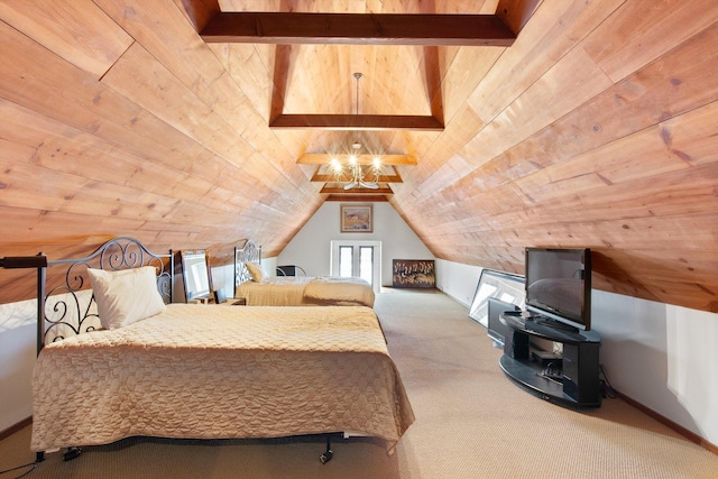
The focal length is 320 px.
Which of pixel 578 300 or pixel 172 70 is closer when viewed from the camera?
pixel 172 70

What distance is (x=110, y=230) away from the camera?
8.25ft

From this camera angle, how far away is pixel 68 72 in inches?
52.4

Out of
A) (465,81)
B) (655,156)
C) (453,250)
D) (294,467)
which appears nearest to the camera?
(655,156)

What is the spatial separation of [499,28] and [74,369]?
301 centimetres

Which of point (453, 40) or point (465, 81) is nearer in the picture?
point (453, 40)

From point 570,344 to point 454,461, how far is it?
4.60 ft

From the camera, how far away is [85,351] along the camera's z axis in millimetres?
1868

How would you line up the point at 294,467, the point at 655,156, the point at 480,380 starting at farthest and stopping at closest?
1. the point at 480,380
2. the point at 294,467
3. the point at 655,156

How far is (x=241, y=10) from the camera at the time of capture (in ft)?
6.00

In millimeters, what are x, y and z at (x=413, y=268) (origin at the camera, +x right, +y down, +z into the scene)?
(1452, 778, 8578)

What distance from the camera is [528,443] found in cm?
211

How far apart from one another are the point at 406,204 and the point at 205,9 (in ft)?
17.2

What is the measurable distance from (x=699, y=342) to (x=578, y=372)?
2.51 feet

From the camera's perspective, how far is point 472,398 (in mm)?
2701

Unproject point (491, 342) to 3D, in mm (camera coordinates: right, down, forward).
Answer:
(1719, 1334, 4156)

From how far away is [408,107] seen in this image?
3320 millimetres

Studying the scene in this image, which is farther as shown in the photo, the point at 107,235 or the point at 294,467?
the point at 107,235

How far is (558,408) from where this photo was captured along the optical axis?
8.38ft

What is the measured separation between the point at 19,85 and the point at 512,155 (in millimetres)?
2754

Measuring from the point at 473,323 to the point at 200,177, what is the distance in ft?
14.5

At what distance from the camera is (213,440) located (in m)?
2.12

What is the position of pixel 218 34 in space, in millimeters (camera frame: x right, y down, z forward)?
(-729, -1063, 1664)
